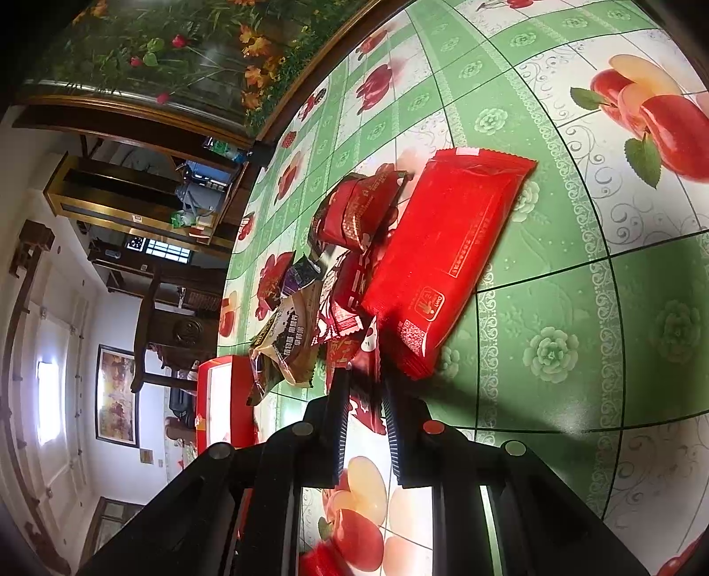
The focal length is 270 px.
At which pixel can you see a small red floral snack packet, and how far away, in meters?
[359, 395], 0.122 meters

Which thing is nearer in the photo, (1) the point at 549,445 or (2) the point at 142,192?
(1) the point at 549,445

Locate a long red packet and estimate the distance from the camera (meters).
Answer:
[443,262], 0.112 meters

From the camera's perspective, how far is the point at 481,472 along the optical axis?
2.56 inches

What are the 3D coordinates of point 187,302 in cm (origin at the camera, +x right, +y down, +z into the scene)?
(-282.5, -4.0, 378.6)

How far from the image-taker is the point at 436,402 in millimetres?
114

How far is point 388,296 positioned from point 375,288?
12 mm

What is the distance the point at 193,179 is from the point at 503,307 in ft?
6.530

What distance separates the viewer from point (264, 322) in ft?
1.025

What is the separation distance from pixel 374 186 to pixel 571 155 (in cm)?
11.1

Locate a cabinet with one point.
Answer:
(133,195)

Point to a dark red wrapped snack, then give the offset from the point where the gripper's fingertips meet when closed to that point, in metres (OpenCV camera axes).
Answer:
[355, 213], offset (-0.005, -0.090, 0.024)

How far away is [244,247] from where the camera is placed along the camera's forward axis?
0.506 m

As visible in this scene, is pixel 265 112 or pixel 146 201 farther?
pixel 146 201

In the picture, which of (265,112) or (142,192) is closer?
(265,112)

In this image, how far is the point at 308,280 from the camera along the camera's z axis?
212mm

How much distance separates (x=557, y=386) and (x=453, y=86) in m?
0.195

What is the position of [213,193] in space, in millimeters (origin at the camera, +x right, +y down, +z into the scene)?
(-997, -749, 1528)

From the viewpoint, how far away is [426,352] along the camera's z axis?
0.372 ft

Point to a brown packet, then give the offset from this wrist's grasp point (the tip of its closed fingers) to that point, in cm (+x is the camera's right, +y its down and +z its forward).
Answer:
(288, 341), offset (-4.9, -1.2, 4.6)

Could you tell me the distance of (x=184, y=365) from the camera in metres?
2.723

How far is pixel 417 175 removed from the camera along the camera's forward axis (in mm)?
153

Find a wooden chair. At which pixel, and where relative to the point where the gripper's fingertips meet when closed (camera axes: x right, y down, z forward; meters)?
(169, 324), offset (-0.649, 0.027, 0.621)
